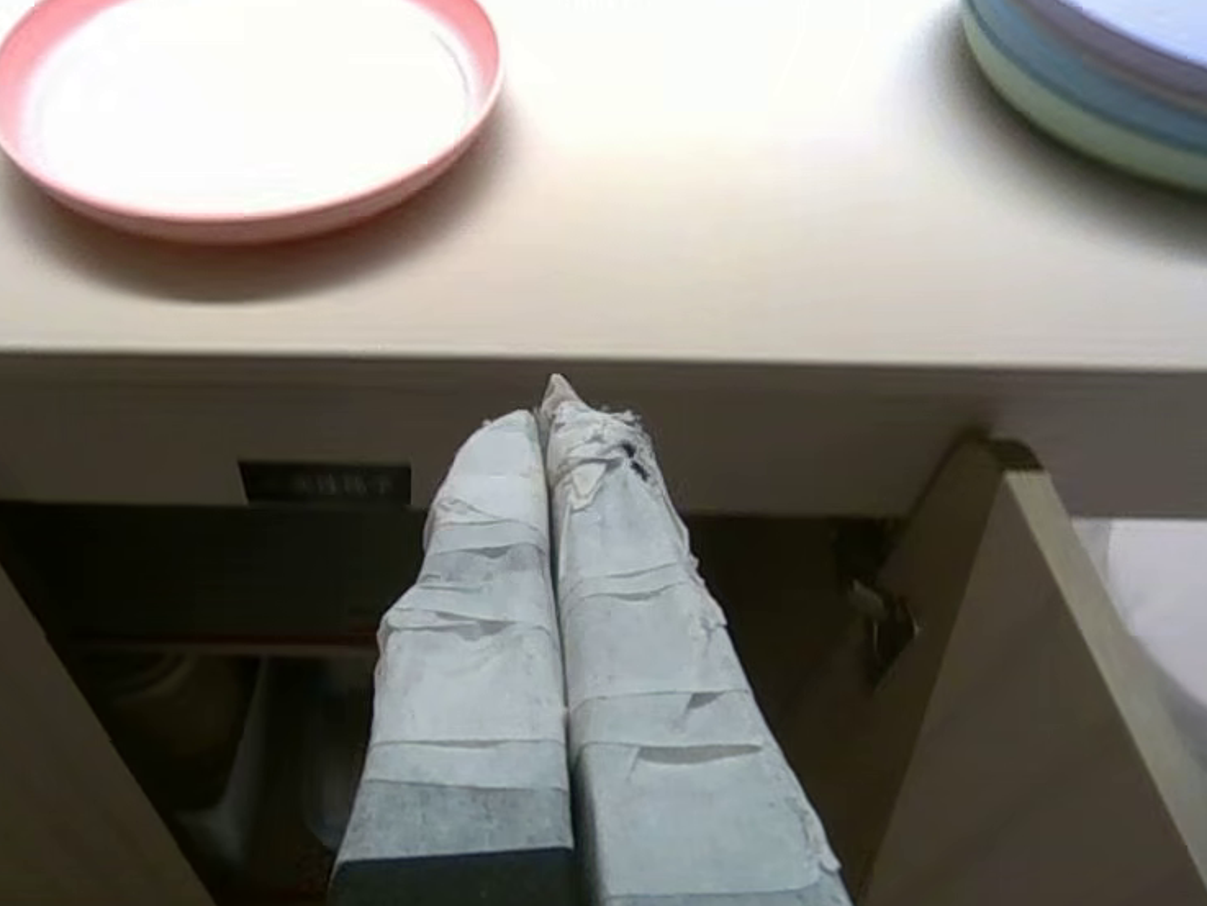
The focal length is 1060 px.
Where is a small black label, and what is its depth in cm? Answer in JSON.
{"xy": [275, 480], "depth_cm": 40.9}
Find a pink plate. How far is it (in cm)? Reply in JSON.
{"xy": [246, 84], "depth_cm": 42.1}
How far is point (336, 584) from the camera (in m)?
0.756
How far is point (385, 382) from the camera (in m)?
0.348
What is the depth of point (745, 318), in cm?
35.5
